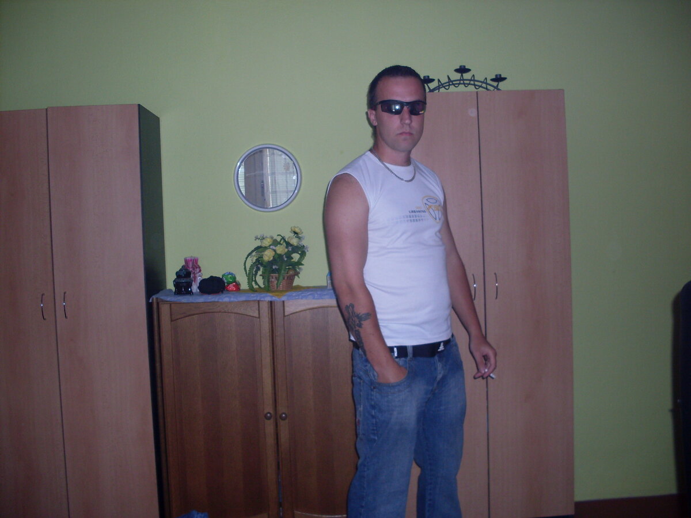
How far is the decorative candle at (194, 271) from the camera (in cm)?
352.6
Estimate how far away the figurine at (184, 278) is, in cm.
334.7
